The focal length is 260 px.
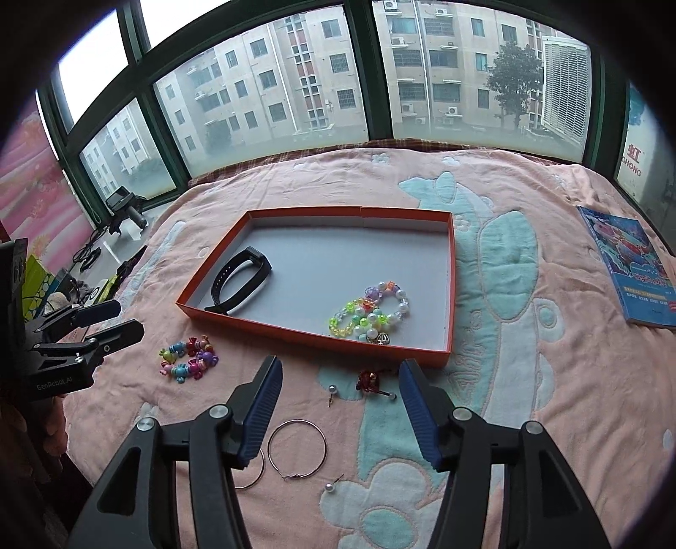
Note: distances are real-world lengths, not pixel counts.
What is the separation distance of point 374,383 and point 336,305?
0.310 feet

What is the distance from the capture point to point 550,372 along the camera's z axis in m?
0.166

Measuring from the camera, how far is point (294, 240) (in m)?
0.349

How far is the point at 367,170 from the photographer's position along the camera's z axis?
45.8 centimetres

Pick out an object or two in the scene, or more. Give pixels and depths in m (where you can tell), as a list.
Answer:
- small stud (332,392): 0.200 m
- red charm (369,380): 0.193 m
- thin hoop earrings (298,449)

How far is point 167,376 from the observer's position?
237mm

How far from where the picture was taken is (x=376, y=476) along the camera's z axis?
153mm

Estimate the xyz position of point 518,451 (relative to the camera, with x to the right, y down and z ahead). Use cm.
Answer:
(5.6, 5.0, 5.5)

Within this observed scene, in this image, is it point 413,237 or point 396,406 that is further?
point 413,237

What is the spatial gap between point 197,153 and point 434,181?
666 mm

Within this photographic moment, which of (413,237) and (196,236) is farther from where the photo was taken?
(196,236)

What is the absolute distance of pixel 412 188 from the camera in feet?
1.296

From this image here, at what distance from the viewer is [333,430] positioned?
0.182 meters

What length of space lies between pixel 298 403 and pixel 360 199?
0.316 meters

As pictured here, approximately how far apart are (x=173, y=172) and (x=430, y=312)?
31.97 inches

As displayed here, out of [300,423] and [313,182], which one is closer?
[300,423]

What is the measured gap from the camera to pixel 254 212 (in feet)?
1.244

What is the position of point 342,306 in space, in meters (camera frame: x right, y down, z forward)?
(0.003, 0.014, 0.260)
